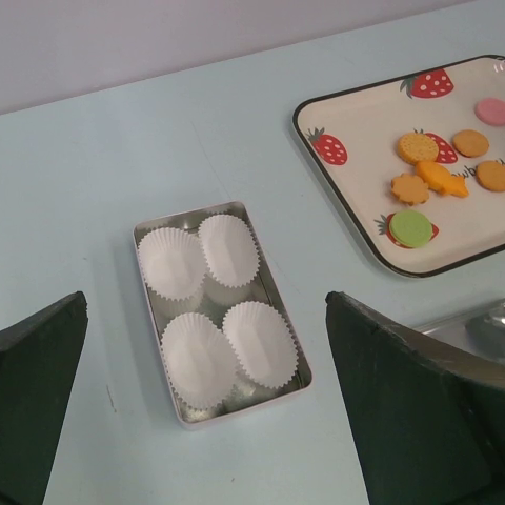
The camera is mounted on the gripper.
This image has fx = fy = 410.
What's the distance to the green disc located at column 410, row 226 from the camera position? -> About 0.442 m
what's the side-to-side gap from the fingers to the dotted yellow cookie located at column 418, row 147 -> 0.254 m to the right
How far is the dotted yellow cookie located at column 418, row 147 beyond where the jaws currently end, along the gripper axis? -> About 0.330 m
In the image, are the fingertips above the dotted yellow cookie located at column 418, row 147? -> No
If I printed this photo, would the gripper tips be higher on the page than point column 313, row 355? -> Yes
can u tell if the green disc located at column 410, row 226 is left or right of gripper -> Right
